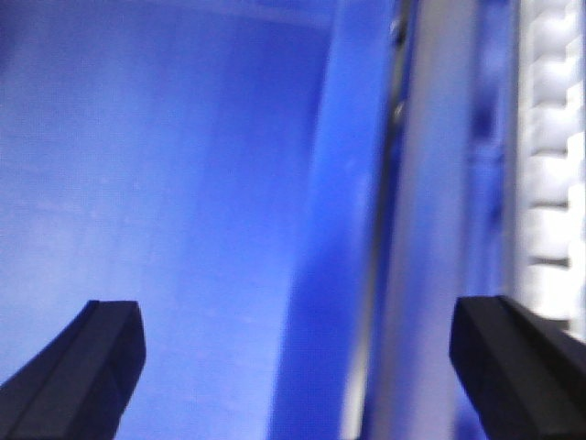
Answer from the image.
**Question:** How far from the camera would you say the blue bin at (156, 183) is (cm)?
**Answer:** 27.5 cm.

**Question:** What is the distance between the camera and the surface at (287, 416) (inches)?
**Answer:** 6.9 in.

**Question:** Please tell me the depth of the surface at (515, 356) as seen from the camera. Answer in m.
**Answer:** 0.093 m.

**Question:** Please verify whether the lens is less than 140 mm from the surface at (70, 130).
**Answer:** No.

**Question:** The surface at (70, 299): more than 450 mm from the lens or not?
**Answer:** No.

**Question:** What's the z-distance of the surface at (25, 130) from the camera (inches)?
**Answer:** 11.1 in.

